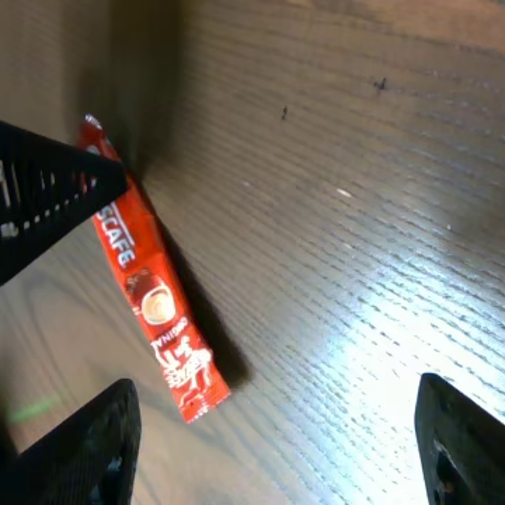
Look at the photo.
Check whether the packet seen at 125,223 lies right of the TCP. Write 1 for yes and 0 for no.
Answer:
0
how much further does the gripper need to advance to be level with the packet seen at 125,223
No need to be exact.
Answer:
13 centimeters.
